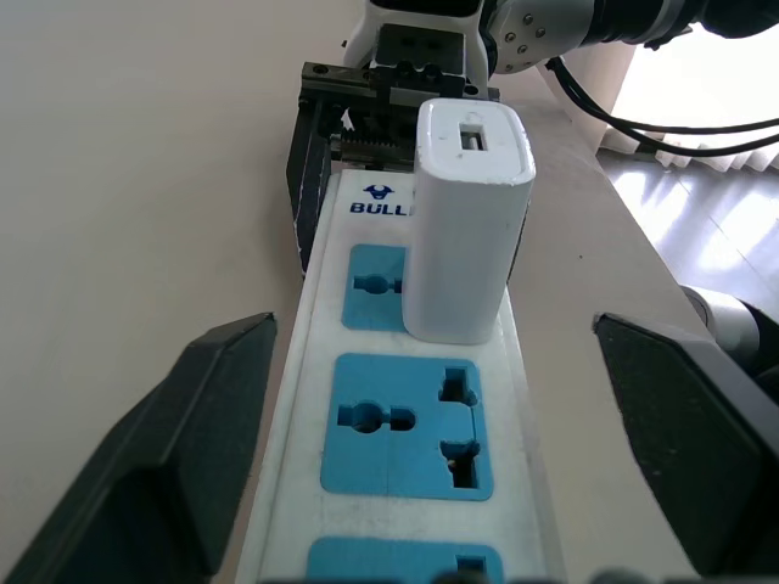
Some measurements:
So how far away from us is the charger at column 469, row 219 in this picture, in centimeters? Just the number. 8.7
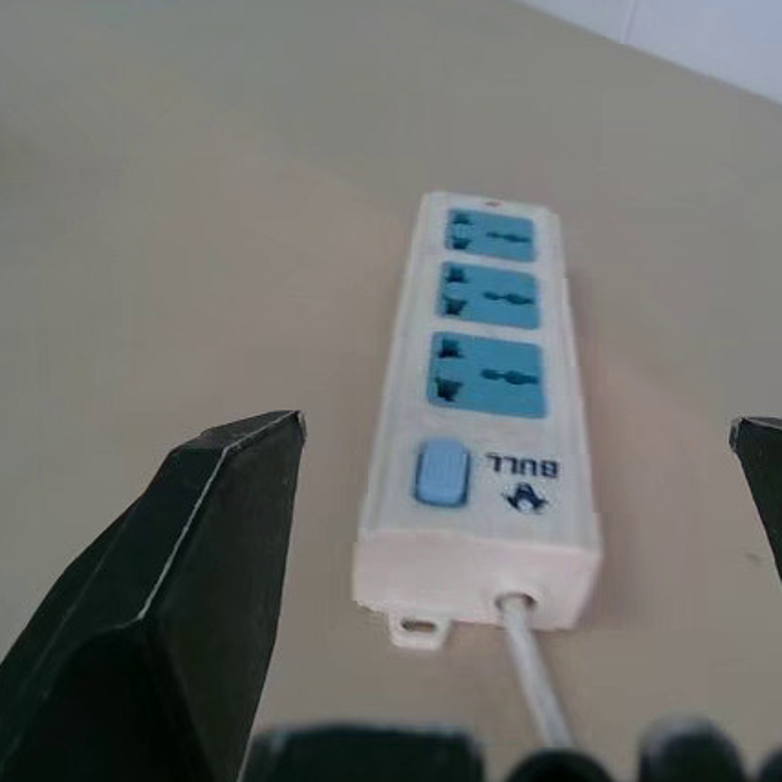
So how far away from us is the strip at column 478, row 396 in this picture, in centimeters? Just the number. 20.2
